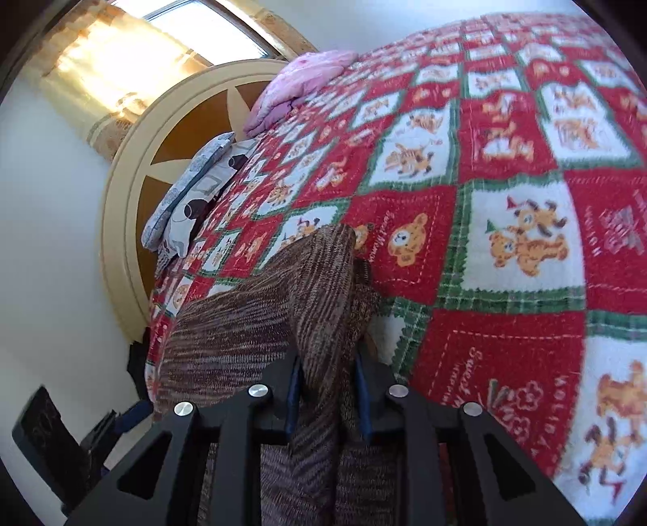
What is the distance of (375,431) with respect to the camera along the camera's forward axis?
6.1 cm

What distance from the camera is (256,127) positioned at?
94.4cm

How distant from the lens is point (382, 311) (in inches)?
4.98

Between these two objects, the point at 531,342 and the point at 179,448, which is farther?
the point at 531,342

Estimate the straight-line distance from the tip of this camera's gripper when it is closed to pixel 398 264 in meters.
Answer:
0.06

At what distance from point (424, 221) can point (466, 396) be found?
102 millimetres

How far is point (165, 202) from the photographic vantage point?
62.8cm

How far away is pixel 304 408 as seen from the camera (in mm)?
88

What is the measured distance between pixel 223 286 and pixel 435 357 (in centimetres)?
24.9

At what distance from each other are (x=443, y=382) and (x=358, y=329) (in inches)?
1.72

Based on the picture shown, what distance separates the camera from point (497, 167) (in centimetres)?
12.1

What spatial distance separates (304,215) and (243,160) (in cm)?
65.8

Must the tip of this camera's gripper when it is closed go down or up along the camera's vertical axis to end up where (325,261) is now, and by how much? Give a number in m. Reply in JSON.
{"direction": "up", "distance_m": 0.044}

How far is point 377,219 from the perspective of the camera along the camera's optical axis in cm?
16.8

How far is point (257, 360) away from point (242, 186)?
19.33 inches

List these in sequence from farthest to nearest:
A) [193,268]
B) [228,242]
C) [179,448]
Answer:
[193,268], [228,242], [179,448]

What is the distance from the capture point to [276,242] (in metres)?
0.25

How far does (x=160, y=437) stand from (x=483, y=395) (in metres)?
0.11

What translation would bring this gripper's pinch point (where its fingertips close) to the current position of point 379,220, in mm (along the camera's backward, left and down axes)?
(-37, -36, -76)

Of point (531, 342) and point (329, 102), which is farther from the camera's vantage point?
point (329, 102)

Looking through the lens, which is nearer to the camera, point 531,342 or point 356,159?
point 531,342

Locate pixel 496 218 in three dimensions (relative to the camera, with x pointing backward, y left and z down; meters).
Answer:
(-0.107, -0.091, -0.032)

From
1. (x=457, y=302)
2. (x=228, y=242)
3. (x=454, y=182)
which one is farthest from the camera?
(x=228, y=242)

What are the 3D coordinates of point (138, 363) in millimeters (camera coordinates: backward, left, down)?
(-773, 787, 362)

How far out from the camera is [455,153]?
15.0cm

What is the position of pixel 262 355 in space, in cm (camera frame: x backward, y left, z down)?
(-12.9, 3.5, 4.3)

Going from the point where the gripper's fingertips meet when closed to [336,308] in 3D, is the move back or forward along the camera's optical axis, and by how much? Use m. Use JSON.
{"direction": "back", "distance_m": 0.028}
